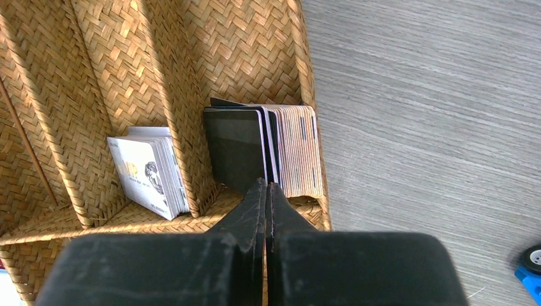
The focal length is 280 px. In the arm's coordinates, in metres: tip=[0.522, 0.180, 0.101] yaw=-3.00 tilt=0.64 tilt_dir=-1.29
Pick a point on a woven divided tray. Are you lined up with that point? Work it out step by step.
Woven divided tray: at (117, 64)
Spot straight below the gripper: (278, 150)
Gap right in the picture: about -0.133 m
Gap up in the picture: about 0.069 m
Picture right, in the arm's axes = (cos(yaw), sin(yaw)) = (cos(-3.00), sin(-3.00)) = (-0.990, -0.141)
Picture up, in the arm's axes = (-sin(yaw), cos(yaw)) = (0.141, -0.990)
Move = gap right * picture right + gap up * picture up = -0.133 * (-0.990, -0.141) + 0.069 * (0.141, -0.990) = (0.141, -0.050) m
Goal = tip + move = (0.522, 0.180) + (0.141, -0.050) = (0.663, 0.130) m
Distance to move = sqrt(0.141^2 + (-0.050)^2) = 0.150 m
Lined up (within 0.02 m)? 0.150 >= 0.02, so no
